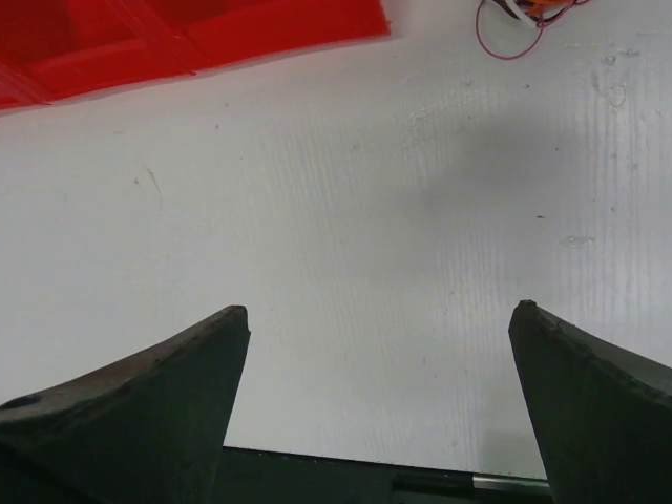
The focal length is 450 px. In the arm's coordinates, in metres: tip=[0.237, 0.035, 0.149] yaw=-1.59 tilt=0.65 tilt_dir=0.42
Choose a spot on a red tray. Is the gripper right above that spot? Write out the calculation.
Red tray: pixel (27, 51)
Spot straight below the gripper: (450, 223)
Offset right in the image ≈ -0.256 m
Offset up in the image ≈ 0.100 m
Image right, in the arm's axes = (cos(yaw), sin(yaw)) = (cos(-1.59), sin(-1.59)) = (-0.019, -1.000)
Image up, in the arm's axes = (-sin(yaw), cos(yaw)) = (1.000, -0.019)
Move = offset right * image right + offset up * image up = -0.256 * (-0.019, -1.000) + 0.100 * (1.000, -0.019) = (0.105, 0.254) m
New position = tip + move = (0.237, 0.035) + (0.105, 0.254) = (0.342, 0.289) m
Length of the move = sqrt(0.105^2 + 0.254^2) = 0.275 m
Lined up (within 0.02 m)? 0.275 >= 0.02, so no
